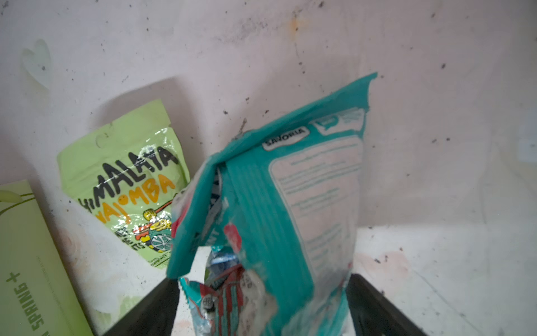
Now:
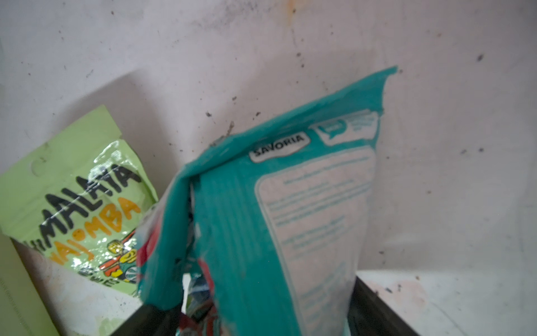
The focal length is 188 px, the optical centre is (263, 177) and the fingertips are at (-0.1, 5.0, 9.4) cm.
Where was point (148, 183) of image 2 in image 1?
[183, 166]
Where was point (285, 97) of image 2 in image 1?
[289, 97]
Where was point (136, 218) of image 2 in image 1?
[170, 193]
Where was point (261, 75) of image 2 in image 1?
[270, 80]
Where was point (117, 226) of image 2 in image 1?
[154, 197]
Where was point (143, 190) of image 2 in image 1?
[178, 171]
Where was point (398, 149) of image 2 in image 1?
[381, 139]
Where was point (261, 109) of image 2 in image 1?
[269, 107]
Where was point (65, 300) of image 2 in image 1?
[90, 280]
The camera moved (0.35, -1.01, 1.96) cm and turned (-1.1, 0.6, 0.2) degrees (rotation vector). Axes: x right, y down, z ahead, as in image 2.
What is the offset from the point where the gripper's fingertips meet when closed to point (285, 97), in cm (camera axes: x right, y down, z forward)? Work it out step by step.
Match in image 1: (289, 97)
Lens distortion: small
With the camera's turn undone = (289, 97) rotated by (1.1, -0.6, -0.2) degrees = (287, 93)
Parallax in y = 93 - 97 = -4 px, too small to triangulate
Estimated depth ≈ 9.2 cm
Right of the camera ≈ 1.1 cm
Down from the camera ≈ -3.7 cm
Offset = (right, down, depth) - fingertips = (1.1, -3.7, 9.2) - (-0.1, 5.0, 9.4) = (1.2, -8.7, -0.2) cm
Between the fingers? no
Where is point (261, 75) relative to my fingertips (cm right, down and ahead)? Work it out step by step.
Match in image 1: (270, 80)
Lens distortion: small
With the camera's turn undone = (270, 80) rotated by (1.1, -0.6, -0.2) degrees = (268, 75)
Parallax in x = 268 - 261 = 7 px, too small to triangulate
Estimated depth ≈ 9.2 cm
Right of the camera ≈ -0.1 cm
Down from the camera ≈ -4.7 cm
Offset = (right, down, depth) - fingertips = (-0.1, -4.7, 9.2) - (-0.1, 5.0, 9.4) = (0.0, -9.7, -0.2) cm
Between the fingers? no
